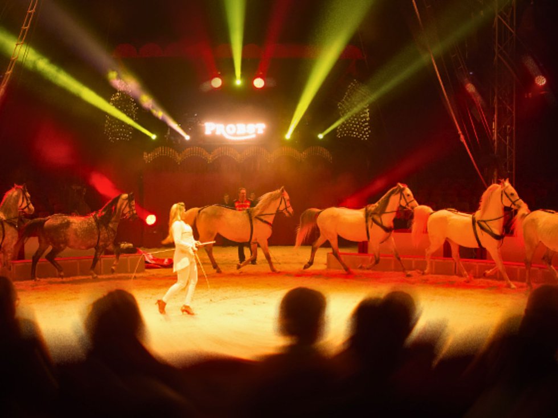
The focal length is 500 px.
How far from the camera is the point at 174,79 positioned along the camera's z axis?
18.1m

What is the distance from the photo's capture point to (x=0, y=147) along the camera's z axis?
47.9ft

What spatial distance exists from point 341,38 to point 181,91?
6070 mm

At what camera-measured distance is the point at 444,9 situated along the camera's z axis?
1220 cm

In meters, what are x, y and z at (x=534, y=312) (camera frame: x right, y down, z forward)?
(1.43, 0.58, 2.77)

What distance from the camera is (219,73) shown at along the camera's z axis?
58.1 ft

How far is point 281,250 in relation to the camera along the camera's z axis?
17.0 metres

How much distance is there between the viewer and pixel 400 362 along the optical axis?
289cm

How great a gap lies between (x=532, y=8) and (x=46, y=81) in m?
13.7

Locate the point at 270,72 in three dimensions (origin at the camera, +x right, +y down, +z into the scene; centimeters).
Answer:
(-32, -503, 1825)

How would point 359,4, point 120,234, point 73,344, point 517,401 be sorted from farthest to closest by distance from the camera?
point 120,234
point 359,4
point 73,344
point 517,401

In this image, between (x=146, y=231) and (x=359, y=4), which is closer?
(x=359, y=4)

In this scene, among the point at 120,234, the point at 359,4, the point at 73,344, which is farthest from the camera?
the point at 120,234

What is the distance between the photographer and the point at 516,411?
8.45ft

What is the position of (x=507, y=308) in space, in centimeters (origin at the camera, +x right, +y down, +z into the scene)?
(346, 150, 752)

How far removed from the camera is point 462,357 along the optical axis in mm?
3201

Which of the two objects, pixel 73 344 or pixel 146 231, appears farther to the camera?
pixel 146 231

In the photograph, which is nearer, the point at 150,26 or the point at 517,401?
the point at 517,401

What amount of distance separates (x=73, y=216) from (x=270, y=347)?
7623mm

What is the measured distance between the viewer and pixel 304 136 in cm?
1780

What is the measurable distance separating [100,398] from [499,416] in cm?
218

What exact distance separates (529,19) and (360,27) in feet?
15.9

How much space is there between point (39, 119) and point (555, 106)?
15.4 metres
